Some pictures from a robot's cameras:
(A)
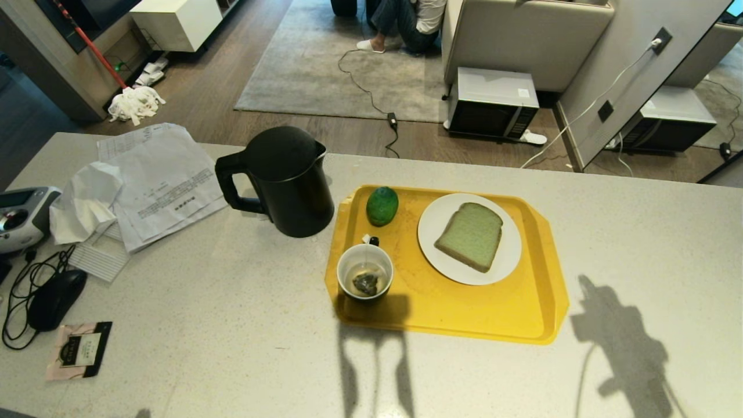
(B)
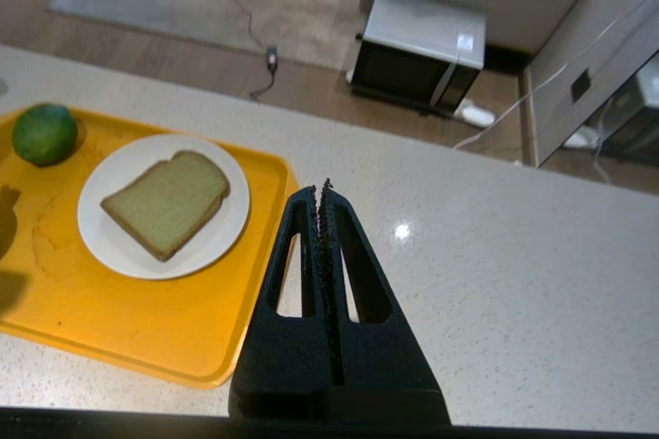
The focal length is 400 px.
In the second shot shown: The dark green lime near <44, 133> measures 3.2 in across.
